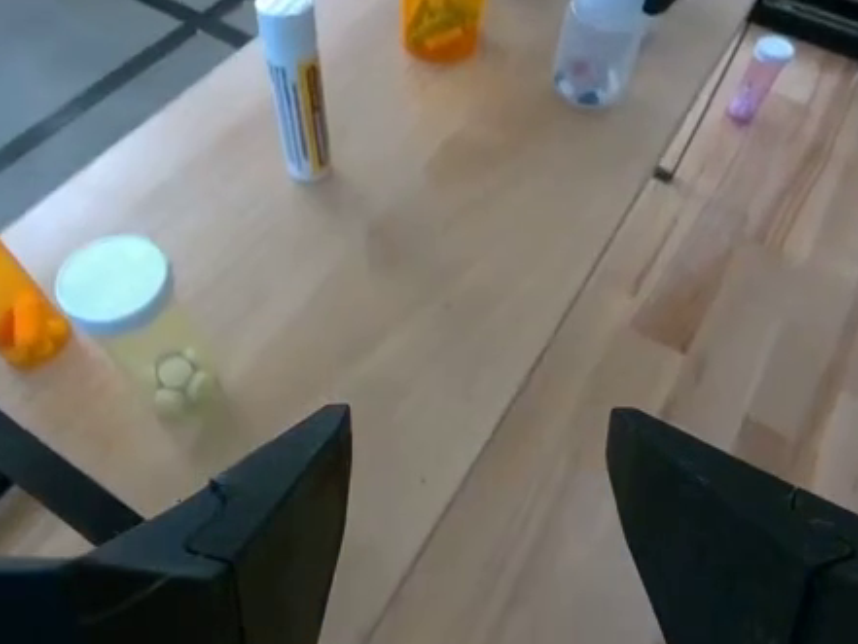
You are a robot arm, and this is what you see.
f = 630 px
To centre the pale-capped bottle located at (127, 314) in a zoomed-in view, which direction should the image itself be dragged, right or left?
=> right
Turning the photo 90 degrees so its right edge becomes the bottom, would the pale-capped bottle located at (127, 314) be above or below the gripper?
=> above
